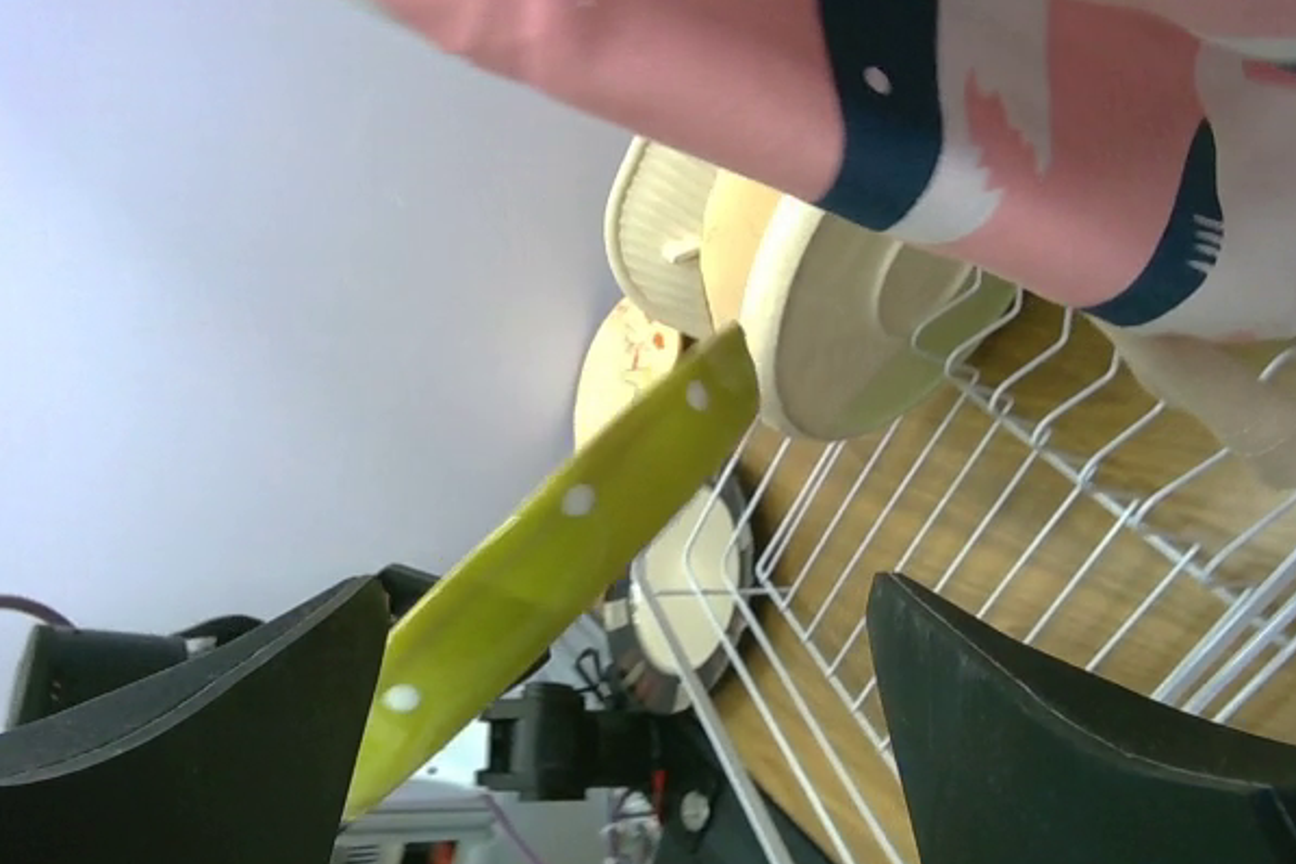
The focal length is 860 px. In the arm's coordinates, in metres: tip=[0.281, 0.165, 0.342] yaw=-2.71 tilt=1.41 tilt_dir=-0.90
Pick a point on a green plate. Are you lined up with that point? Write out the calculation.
Green plate: pixel (489, 617)
Spot straight below the gripper: right of the image
Error right in the image ≈ -0.071 m
Error up in the image ≈ 0.012 m
Image right, in the arm's axes = (cos(yaw), sin(yaw)) = (cos(-2.71), sin(-2.71)) = (-0.908, -0.418)
Image up, in the arm's axes = (-sin(yaw), cos(yaw)) = (0.418, -0.908)
Move = error right · image right + error up · image up = -0.071 · (-0.908, -0.418) + 0.012 · (0.418, -0.908) = (0.069, 0.019) m
New position = tip + move = (0.281, 0.165) + (0.069, 0.019) = (0.350, 0.184) m
Length of the move = √(0.069² + 0.019²) = 0.072 m
Lined up (within 0.02 m)? 0.072 ≥ 0.02, so no
